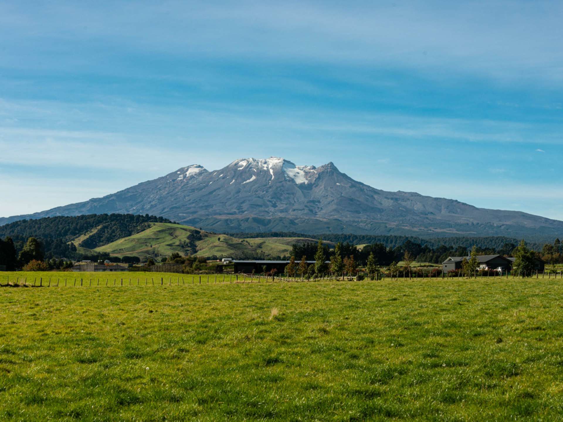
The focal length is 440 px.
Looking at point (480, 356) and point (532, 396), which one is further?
point (480, 356)

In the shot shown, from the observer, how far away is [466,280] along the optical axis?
6781 cm

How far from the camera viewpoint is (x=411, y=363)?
589 inches

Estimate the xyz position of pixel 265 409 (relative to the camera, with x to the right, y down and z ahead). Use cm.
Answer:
(-42, 512, 1134)

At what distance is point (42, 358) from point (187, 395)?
710cm

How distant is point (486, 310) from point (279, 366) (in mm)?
14632

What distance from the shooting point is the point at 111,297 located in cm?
3725

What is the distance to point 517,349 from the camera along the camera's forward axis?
16.0 meters

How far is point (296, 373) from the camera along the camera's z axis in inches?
560

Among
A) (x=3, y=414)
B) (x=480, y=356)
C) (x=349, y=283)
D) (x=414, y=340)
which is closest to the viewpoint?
(x=3, y=414)

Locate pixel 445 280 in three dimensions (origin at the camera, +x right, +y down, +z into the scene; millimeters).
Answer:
(24784, 10450, 66750)

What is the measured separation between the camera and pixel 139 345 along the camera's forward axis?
17953 millimetres

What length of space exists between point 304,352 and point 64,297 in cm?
2822

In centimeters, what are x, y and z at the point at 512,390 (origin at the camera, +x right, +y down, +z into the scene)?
(642, 498, 1225)

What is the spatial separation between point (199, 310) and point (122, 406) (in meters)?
15.9

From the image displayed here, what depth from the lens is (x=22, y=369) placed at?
565 inches

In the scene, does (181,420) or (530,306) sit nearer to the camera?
(181,420)

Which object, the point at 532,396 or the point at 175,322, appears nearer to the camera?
the point at 532,396

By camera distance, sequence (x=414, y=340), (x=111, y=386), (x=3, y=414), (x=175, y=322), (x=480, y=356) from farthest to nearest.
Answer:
(x=175, y=322) → (x=414, y=340) → (x=480, y=356) → (x=111, y=386) → (x=3, y=414)

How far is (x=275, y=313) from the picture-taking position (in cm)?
2434

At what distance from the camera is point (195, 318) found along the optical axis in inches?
938

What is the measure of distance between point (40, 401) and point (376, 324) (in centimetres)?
1473

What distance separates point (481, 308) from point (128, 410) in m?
20.7
